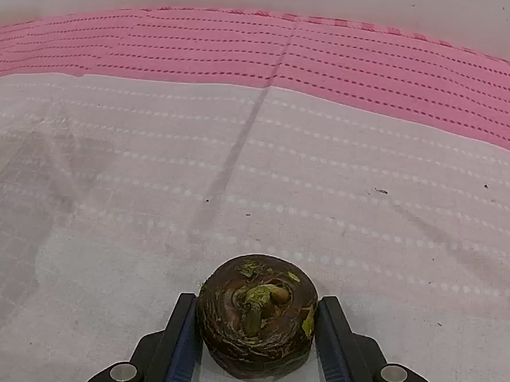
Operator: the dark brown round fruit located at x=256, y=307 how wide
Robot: Just about 3.7 centimetres.
